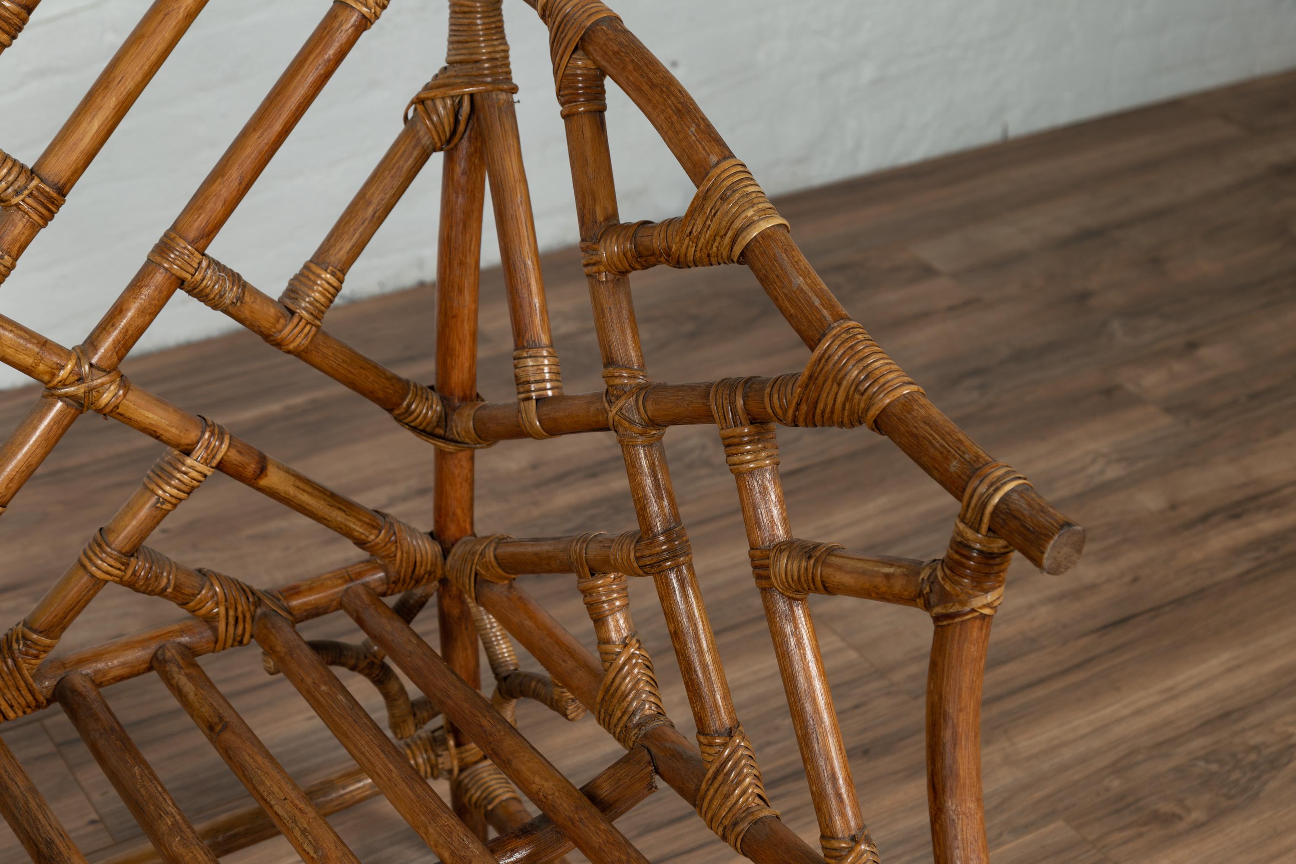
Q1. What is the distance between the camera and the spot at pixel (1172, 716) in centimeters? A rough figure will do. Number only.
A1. 164

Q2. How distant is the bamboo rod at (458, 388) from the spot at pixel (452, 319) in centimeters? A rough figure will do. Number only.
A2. 4

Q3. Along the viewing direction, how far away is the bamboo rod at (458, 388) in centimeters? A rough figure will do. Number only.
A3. 125

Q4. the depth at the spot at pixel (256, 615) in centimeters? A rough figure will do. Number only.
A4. 124

